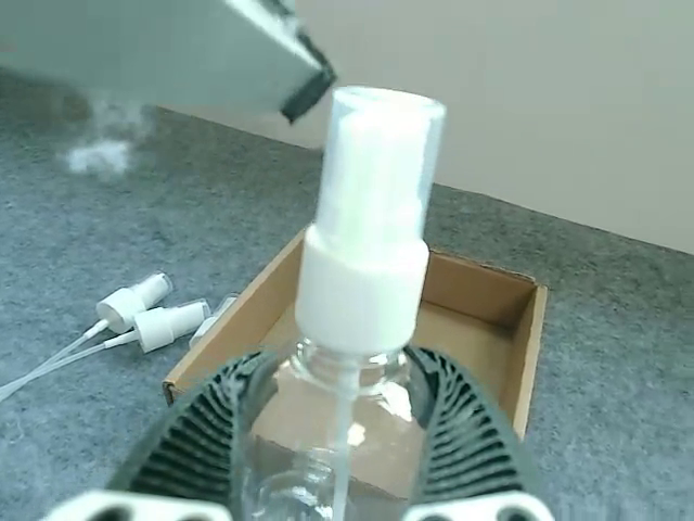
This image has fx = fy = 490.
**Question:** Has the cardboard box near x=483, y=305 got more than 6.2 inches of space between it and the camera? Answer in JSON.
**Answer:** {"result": true}

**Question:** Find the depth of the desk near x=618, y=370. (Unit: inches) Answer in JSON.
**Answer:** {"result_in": 11.7}

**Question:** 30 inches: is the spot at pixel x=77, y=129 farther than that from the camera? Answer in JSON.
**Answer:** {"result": false}

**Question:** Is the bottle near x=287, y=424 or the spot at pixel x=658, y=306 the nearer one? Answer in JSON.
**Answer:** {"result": "bottle near x=287, y=424"}

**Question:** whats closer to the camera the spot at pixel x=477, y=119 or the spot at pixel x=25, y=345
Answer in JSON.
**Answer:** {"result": "spot at pixel x=25, y=345"}

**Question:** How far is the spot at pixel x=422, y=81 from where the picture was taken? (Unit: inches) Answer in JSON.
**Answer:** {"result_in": 16.4}

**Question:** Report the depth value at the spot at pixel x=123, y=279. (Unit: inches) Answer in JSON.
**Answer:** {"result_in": 12.8}

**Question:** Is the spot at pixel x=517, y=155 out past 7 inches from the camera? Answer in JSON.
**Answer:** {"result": true}

